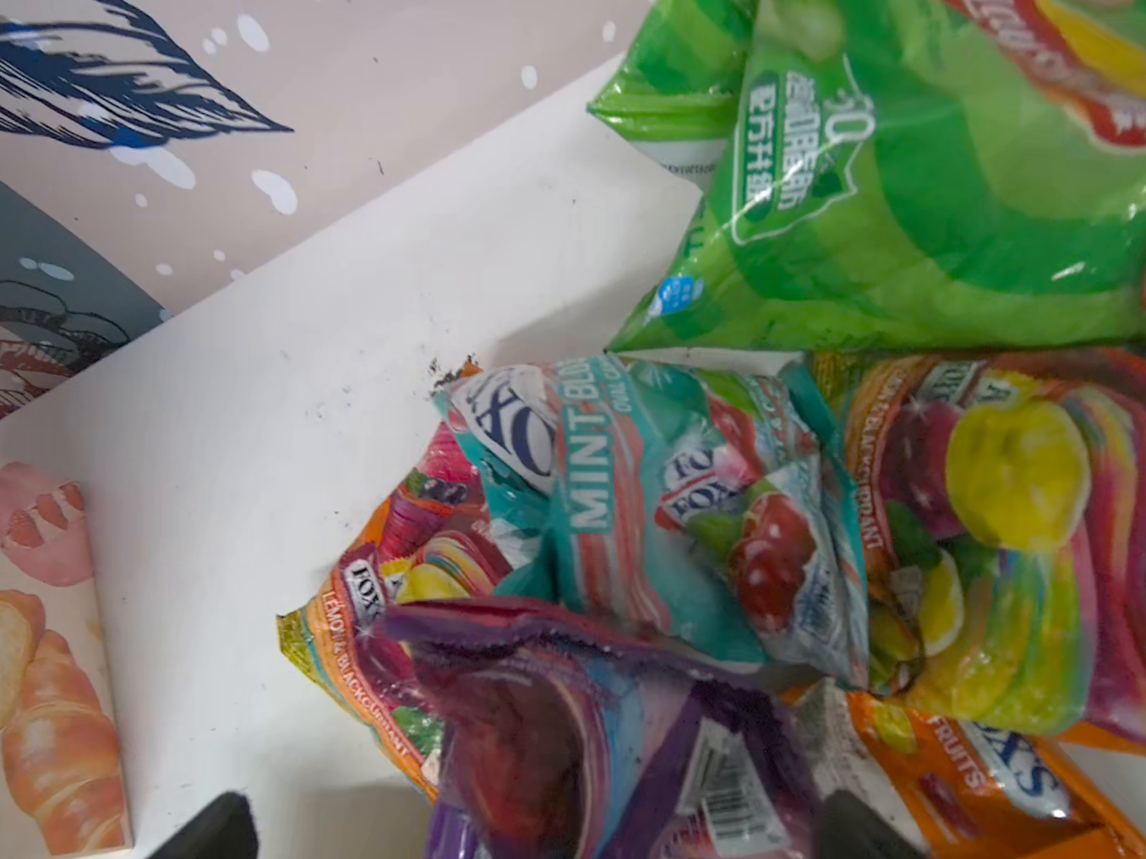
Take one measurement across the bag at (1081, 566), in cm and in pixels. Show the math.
Actual span ≈ 10.8 cm
Edges: (1081, 350), (1081, 742)
Span in the image = 742 - 350 = 392 px
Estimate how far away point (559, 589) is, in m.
0.140
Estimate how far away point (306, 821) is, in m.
0.239
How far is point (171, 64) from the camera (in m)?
0.284
